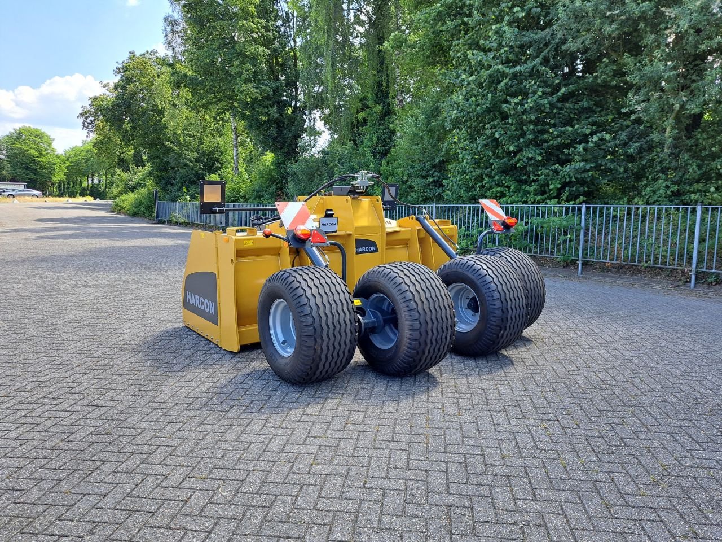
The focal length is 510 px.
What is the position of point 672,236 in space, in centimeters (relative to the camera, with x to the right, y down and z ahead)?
(623, -68, 1012)

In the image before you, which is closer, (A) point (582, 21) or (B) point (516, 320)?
(B) point (516, 320)

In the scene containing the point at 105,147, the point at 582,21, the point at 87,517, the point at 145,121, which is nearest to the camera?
the point at 87,517

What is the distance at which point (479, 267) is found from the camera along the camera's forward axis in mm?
4992

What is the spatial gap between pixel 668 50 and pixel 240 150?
104 feet

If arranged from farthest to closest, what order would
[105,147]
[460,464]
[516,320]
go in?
1. [105,147]
2. [516,320]
3. [460,464]

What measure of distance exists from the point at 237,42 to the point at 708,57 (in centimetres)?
2364

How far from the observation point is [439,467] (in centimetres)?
297

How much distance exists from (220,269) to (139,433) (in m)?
2.14

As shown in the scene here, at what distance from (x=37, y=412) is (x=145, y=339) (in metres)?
2.01

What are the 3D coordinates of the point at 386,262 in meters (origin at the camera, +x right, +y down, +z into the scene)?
(0.31, -0.11, 6.19)

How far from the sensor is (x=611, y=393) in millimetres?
4184

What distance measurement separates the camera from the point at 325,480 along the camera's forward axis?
9.27 feet

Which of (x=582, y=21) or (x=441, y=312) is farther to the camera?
(x=582, y=21)

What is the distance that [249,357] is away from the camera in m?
5.09

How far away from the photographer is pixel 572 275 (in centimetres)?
1147

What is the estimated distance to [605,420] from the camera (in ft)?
12.0

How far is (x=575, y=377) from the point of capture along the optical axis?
4562mm

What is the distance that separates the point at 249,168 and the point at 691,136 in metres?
24.6

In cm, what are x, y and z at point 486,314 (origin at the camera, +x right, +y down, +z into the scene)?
(121, 42, 485)

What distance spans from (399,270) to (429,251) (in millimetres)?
2117

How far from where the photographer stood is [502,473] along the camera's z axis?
9.55 feet

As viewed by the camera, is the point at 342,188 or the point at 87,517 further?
the point at 342,188
